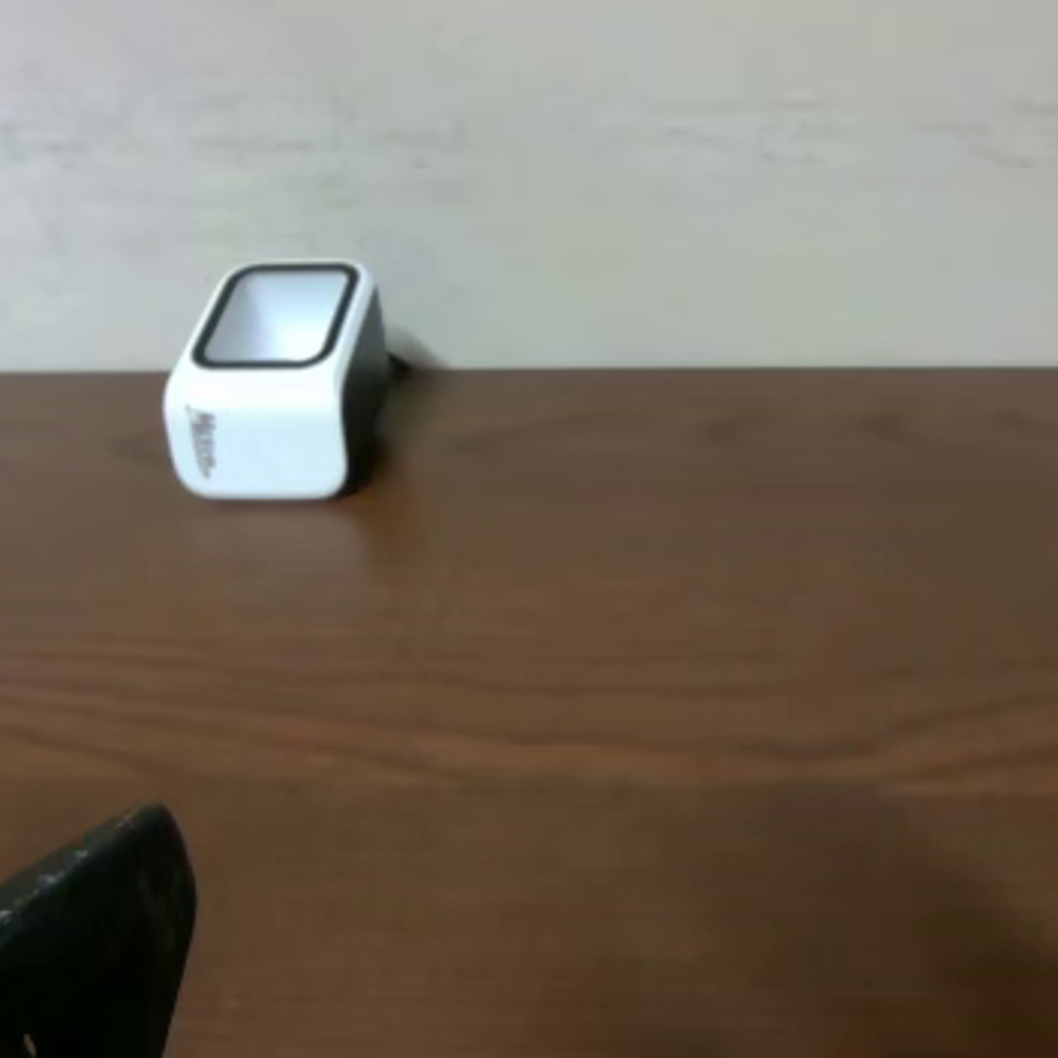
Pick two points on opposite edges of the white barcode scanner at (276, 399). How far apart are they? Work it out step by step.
True size ~ 12.5 cm
Edges: (276, 262), (276, 497)
Apparent size = 497 - 262 = 235 px
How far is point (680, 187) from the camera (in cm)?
54.2
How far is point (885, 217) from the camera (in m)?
0.55
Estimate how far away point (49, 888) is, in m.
0.08
